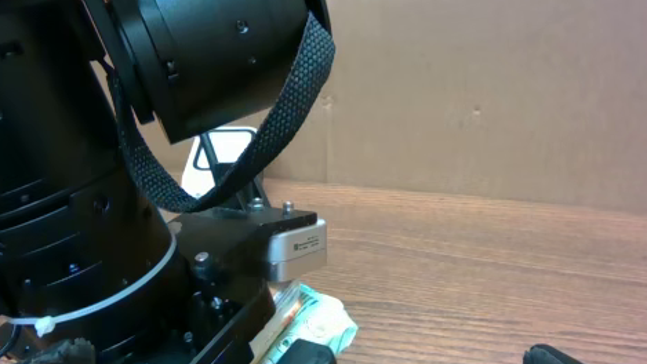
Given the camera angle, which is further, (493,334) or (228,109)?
(493,334)

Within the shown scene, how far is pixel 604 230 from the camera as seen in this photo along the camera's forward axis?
528mm

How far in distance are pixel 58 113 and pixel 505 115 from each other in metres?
0.54

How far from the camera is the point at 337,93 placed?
611mm

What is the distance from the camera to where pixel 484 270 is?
451mm

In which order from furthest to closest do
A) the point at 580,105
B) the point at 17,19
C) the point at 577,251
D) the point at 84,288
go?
the point at 580,105 → the point at 577,251 → the point at 84,288 → the point at 17,19

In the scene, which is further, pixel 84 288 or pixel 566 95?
pixel 566 95

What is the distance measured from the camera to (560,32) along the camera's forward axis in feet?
1.71

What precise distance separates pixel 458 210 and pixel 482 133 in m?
0.10

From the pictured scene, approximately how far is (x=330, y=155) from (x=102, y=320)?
1.719 feet

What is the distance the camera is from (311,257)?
213mm

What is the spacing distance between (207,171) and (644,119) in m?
0.52

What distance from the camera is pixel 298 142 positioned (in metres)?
0.65

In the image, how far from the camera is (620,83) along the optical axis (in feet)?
1.73

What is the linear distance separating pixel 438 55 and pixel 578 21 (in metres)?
0.15

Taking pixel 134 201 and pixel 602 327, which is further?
pixel 602 327

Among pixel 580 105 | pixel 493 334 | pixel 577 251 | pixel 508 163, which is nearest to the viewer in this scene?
pixel 493 334

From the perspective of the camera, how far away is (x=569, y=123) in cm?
55.4

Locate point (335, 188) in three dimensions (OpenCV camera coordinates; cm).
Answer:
(1.7, 1.0, 64.1)

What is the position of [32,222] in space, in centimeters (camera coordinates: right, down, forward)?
(-8.0, 1.1, 11.8)

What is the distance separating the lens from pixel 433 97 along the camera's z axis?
1.911 ft

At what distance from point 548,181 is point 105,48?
0.58m

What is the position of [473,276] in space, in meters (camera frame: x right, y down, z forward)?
(0.147, 0.093, 0.441)
